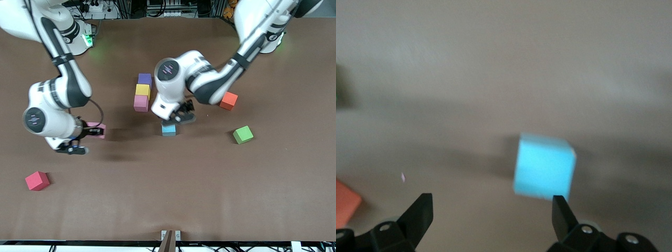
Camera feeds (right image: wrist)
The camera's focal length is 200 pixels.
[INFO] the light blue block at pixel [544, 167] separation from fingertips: 8.1 cm.
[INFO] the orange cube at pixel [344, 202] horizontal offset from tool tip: Left 22.7 cm.
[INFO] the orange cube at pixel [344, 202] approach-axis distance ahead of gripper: 12.8 cm.
